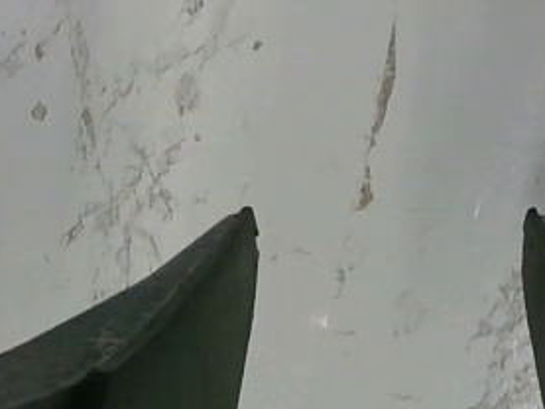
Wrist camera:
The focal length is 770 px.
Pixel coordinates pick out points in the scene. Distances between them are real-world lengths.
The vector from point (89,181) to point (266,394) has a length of 115 millimeters.
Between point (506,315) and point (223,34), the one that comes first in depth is point (506,315).
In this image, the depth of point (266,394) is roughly 260 millimeters.
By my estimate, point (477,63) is 196 millimeters from the camera.
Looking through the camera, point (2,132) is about 360 millimeters away.
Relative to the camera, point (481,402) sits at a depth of 205 millimeters.
